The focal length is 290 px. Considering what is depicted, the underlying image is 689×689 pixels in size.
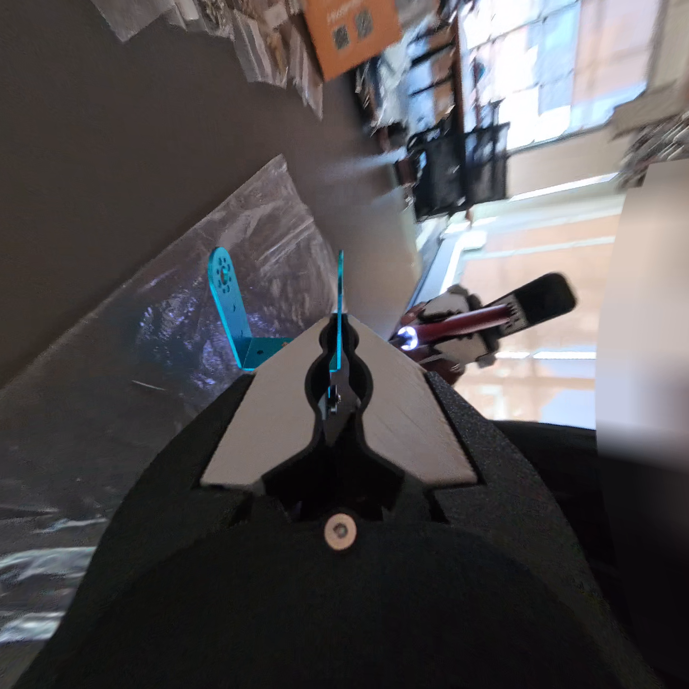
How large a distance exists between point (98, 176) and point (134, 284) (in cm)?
5.1

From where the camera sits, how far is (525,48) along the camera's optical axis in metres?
4.240

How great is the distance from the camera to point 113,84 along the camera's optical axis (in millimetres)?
142

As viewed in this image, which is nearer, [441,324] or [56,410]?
[56,410]

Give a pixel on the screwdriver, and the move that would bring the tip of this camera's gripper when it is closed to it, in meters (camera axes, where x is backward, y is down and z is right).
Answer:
(458, 324), offset (-0.108, -0.004, 0.103)

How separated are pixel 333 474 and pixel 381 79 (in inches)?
20.36

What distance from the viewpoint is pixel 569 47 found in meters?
4.097

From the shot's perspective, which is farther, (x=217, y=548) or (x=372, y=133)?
(x=372, y=133)

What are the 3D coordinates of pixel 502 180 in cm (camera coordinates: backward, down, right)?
(-182.4, -103.4, 99.8)

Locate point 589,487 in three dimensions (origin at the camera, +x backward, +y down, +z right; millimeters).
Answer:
(-271, 134, 230)

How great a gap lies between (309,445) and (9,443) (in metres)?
0.128

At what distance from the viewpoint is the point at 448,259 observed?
14.444 feet

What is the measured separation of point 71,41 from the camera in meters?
0.128

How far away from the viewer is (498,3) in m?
4.007

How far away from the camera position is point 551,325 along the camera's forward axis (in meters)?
2.748

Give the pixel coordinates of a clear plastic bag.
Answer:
[261,231]

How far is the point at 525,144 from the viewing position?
188.69 inches

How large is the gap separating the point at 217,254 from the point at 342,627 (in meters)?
0.132

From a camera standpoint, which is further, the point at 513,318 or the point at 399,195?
the point at 399,195

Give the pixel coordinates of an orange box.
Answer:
[350,33]

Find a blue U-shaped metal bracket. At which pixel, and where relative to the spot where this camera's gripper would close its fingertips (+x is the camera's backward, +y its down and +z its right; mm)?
[227,298], offset (14, -8, -56)
